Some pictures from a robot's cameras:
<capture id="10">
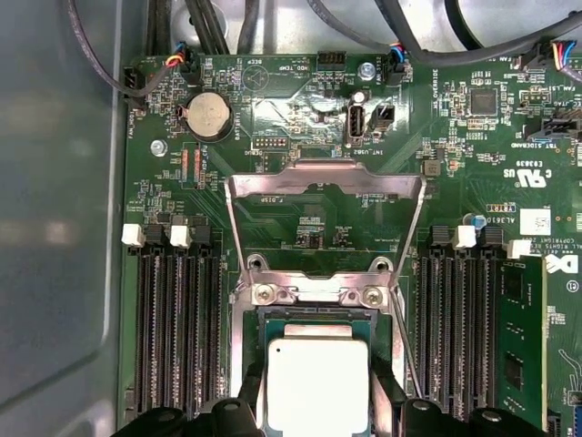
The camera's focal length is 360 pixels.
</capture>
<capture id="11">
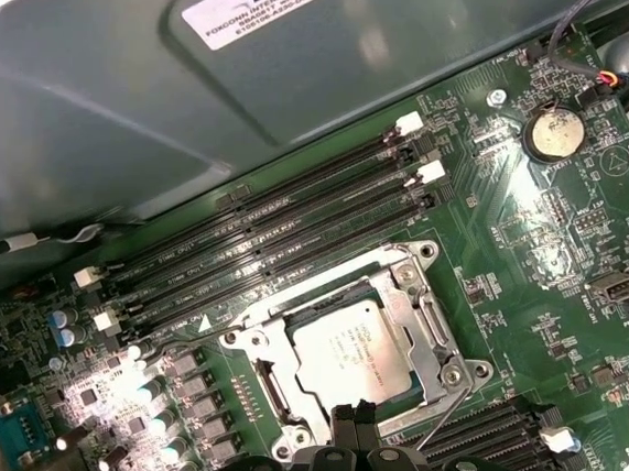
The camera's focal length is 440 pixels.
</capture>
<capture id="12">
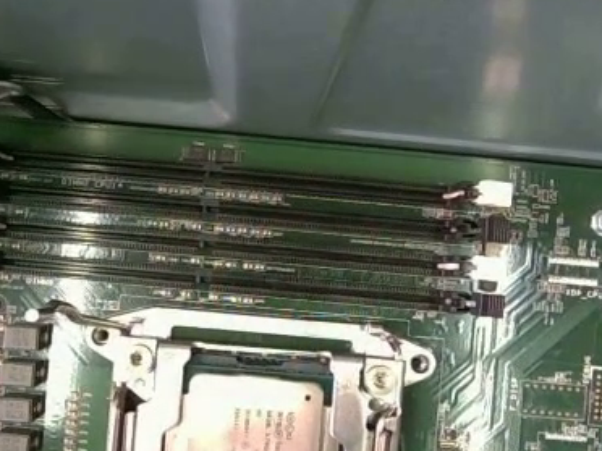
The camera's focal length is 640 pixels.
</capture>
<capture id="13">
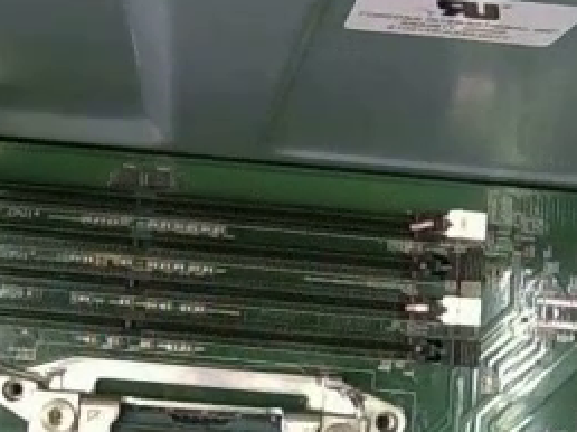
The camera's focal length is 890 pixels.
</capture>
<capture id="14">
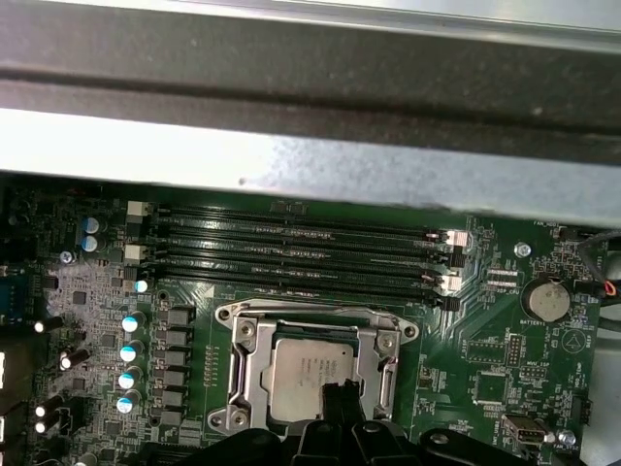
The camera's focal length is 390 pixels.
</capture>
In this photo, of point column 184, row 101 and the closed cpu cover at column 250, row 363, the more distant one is the closed cpu cover at column 250, row 363.
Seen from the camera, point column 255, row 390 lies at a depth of 19 cm.
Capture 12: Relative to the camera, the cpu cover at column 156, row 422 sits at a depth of 18 cm.
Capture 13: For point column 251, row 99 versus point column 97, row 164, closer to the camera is point column 251, row 99.
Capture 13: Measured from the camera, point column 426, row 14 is 12 cm away.
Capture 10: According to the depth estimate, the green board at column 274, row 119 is 16 cm from the camera.
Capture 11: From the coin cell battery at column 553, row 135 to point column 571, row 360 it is 9 cm.
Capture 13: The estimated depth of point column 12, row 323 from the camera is 22 cm.
